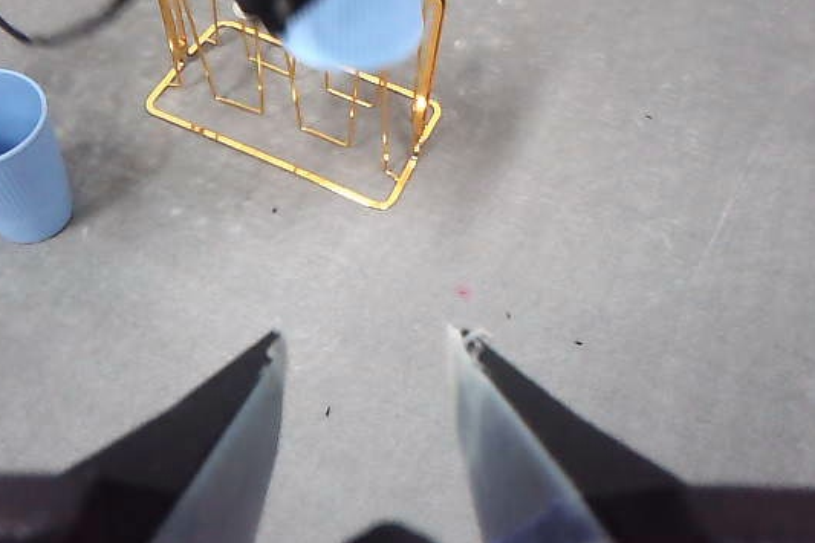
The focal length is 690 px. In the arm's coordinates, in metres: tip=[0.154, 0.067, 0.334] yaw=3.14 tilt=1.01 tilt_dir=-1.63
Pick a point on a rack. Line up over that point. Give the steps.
Rack: at (269, 156)
Where the gripper would land: below the image
Gap right in the image ≈ -0.057 m
Gap up in the image ≈ 0.311 m
Image right, in the arm's axes = (cos(yaw), sin(yaw)) = (cos(3.14), sin(3.14)) = (-1.000, 0.002)
Image up, in the arm's axes = (-sin(yaw), cos(yaw)) = (-0.002, -1.000)
Move = gap right * image right + gap up * image up = -0.057 * (-1.000, 0.002) + 0.311 * (-0.002, -1.000) = (0.056, -0.311) m
Target = tip + move = (0.154, 0.067) + (0.056, -0.311) = (0.210, -0.244) m
Distance to move = sqrt(0.056^2 + (-0.311)^2) = 0.316 m
Lined up already (within 0.02 m)? 0.316 >= 0.02, so no
